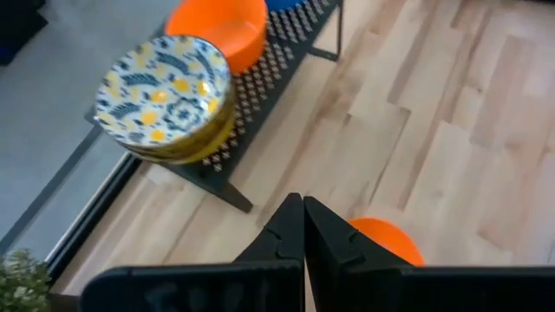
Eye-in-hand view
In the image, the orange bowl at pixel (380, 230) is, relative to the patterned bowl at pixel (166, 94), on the right.
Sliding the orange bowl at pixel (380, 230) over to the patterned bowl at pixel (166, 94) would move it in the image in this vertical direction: up.
